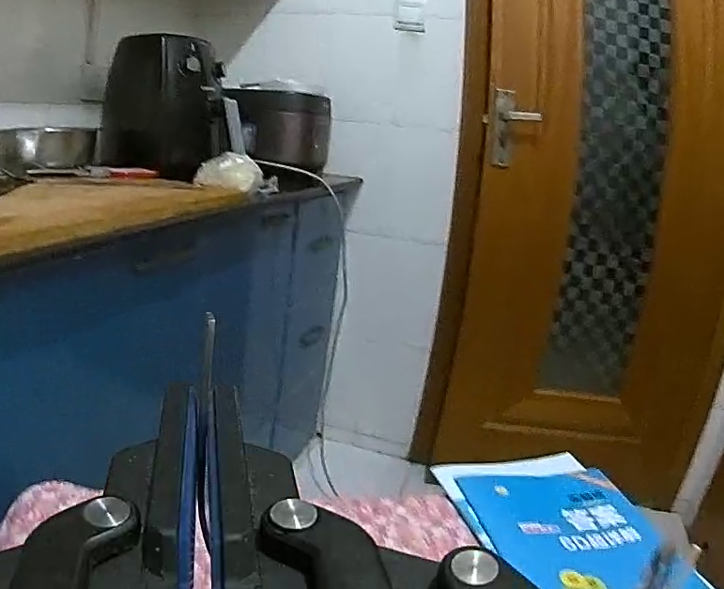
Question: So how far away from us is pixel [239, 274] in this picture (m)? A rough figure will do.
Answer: around 0.98 m

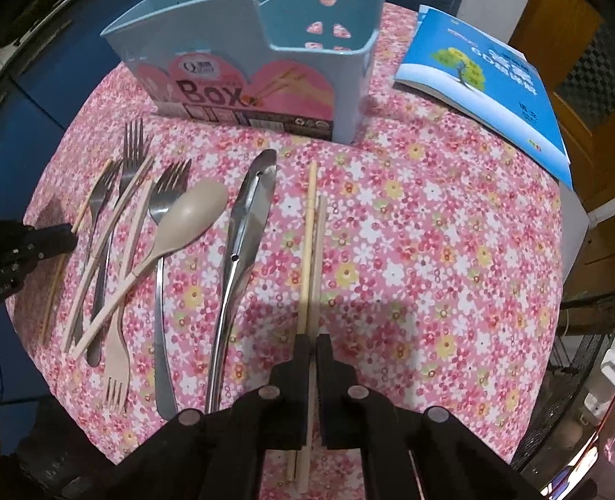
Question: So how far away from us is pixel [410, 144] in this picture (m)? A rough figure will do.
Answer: around 0.17 m

